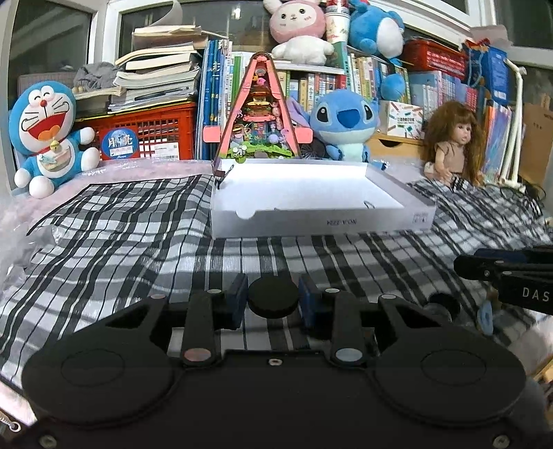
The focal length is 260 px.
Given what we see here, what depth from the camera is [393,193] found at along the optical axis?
1.364ft

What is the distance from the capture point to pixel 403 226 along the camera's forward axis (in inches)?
12.08

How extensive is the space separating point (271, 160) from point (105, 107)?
0.419 meters

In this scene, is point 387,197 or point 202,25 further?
point 202,25

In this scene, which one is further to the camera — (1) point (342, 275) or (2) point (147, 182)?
(2) point (147, 182)

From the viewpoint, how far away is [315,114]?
50.8 cm

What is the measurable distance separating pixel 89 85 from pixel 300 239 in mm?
631

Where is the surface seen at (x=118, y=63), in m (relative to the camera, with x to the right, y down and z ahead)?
(-0.347, -0.343, 0.418)

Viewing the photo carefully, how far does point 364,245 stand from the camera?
277 mm

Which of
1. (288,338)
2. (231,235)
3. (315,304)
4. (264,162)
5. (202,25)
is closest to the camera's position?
(315,304)

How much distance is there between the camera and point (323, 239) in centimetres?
28.5

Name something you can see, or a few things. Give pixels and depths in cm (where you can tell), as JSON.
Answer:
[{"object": "pink triangular model", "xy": [259, 114], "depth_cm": 47.9}, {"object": "black round disc", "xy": [274, 298]}, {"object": "checked cloth", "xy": [104, 242], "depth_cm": 25.1}, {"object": "open white box", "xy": [321, 221], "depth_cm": 28.5}, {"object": "black cup", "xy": [444, 304], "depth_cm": 18.2}]

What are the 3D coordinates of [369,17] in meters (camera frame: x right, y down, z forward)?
(0.257, -0.545, 0.509)

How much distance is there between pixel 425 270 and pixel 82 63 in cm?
97.6

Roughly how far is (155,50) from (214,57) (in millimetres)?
135

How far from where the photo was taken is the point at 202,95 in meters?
0.526

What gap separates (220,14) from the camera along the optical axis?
0.664 m

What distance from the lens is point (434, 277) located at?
0.223m
